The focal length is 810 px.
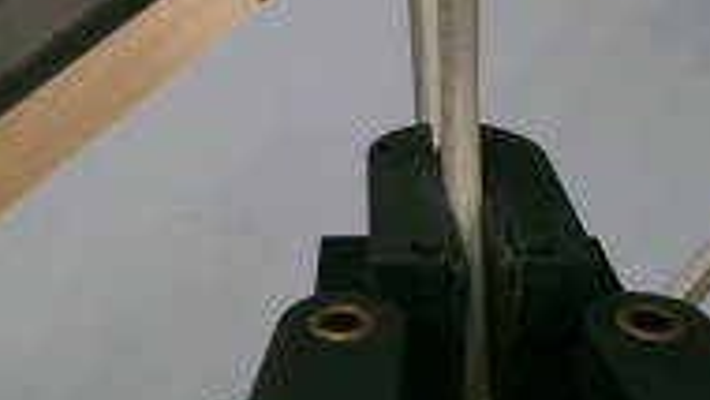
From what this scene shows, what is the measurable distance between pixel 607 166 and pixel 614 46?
0.10 metres

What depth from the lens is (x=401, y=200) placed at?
0.299 ft

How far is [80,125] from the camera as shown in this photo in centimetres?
52.4

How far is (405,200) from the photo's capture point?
9.1cm

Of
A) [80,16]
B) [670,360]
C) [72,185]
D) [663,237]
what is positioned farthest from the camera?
[80,16]

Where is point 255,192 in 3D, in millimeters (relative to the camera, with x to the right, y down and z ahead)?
(-54, -5, 446)

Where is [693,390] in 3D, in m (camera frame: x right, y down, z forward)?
(0.027, 0.015, 0.064)

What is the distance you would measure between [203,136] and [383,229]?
0.41 m

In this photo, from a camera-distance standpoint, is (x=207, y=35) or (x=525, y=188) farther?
(x=207, y=35)

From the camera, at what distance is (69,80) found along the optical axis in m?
0.55

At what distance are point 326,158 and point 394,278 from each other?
0.38 m

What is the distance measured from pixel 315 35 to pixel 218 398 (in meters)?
0.25

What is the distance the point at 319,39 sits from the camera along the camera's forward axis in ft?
1.70

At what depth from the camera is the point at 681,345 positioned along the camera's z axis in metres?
0.07

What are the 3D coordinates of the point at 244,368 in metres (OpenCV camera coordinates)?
(-0.051, 0.077, 0.380)

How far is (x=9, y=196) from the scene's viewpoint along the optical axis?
0.49 m

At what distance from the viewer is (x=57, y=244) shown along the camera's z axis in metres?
0.44

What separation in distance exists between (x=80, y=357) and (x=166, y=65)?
226 mm

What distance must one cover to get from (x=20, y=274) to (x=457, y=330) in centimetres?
39.7

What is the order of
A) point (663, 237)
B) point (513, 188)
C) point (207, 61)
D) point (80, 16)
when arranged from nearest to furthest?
point (513, 188), point (663, 237), point (207, 61), point (80, 16)

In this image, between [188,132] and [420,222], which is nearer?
[420,222]

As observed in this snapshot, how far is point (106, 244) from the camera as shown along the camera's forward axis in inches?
17.22
